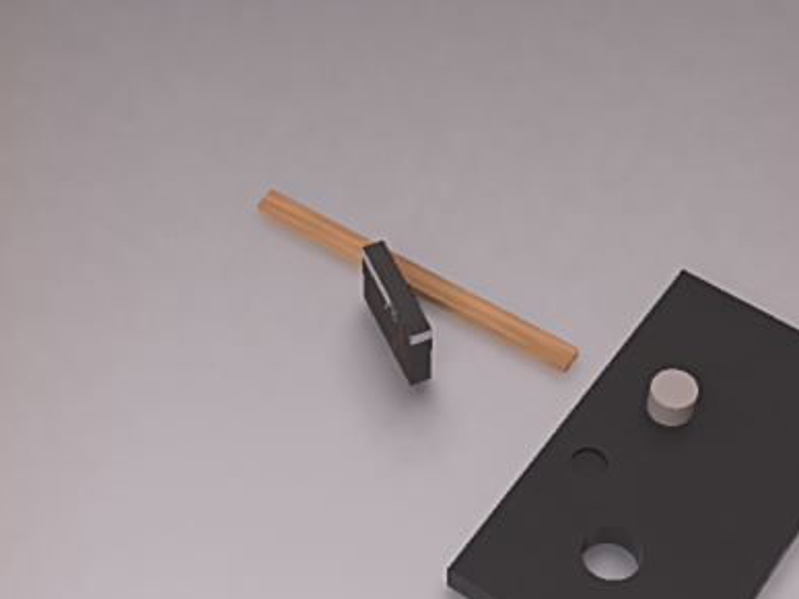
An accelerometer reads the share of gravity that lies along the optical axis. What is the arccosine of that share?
Approx. 37°
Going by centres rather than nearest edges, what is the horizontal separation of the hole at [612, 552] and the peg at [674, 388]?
Approx. 0.080 meters
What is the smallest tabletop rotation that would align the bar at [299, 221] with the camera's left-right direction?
Approx. 34°
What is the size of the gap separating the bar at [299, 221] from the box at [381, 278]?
Approx. 0.007 meters
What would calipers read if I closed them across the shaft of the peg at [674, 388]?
Approx. 0.021 meters
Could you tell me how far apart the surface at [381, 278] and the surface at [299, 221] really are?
Approx. 0.082 meters
